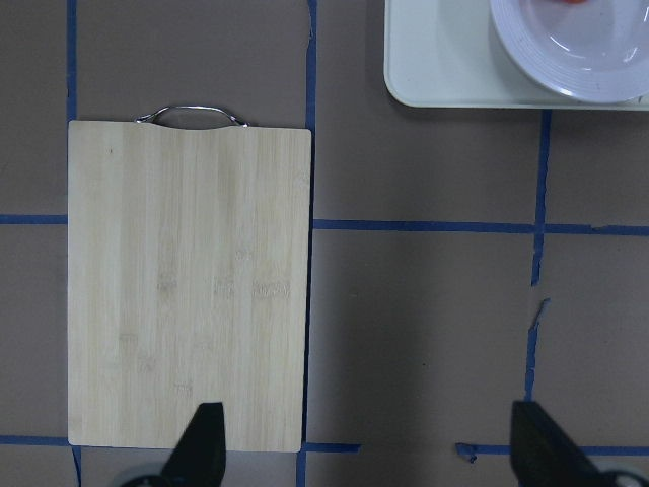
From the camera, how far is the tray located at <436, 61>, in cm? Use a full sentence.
The camera is separated from the tray located at <436, 61> by 46.9 cm.
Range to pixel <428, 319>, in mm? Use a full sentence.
Pixel <428, 319> lies at roughly 491 mm from the camera.
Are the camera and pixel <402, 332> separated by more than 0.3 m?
Yes
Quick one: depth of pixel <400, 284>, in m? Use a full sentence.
Looking through the camera, pixel <400, 284> is about 0.489 m away.
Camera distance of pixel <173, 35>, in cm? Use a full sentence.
From the lens, pixel <173, 35> is about 46.9 cm away.
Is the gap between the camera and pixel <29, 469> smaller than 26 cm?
No
